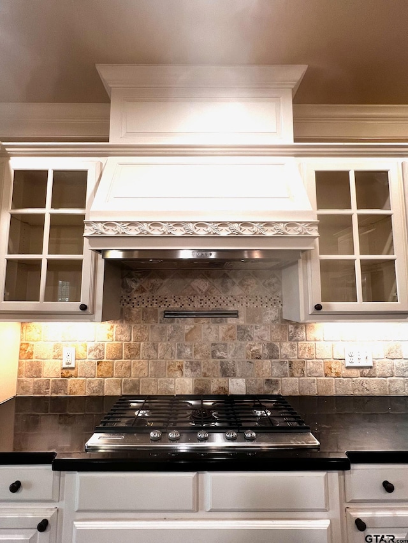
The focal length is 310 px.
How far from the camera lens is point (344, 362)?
6.03 feet

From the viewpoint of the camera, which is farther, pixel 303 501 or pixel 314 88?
pixel 314 88

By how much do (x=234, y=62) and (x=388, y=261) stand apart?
1.30 meters

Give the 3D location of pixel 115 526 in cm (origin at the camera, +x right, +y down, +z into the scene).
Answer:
(-33, 94, 115)

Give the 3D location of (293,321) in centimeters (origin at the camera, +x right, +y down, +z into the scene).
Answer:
(49, 27, 168)

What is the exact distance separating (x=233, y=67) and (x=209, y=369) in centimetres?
168

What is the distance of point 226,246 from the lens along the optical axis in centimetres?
137

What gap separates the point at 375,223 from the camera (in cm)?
158

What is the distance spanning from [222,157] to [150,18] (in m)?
0.66

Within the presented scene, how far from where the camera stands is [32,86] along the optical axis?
1.79 m

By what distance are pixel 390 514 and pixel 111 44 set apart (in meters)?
2.37

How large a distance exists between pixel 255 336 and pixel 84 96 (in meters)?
1.78

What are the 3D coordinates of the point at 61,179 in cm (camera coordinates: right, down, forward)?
(-74, -48, 160)

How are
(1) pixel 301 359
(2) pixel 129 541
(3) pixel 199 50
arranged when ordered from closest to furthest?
(2) pixel 129 541, (3) pixel 199 50, (1) pixel 301 359

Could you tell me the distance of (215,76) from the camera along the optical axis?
1653 millimetres

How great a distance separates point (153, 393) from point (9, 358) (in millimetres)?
821

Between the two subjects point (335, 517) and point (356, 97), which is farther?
point (356, 97)

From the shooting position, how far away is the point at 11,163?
5.25ft

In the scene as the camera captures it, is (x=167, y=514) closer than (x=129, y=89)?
Yes

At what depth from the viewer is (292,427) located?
4.31ft

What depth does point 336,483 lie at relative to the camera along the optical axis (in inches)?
46.3

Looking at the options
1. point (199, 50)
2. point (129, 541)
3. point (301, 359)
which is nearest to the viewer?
point (129, 541)

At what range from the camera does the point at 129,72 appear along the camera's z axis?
1638mm
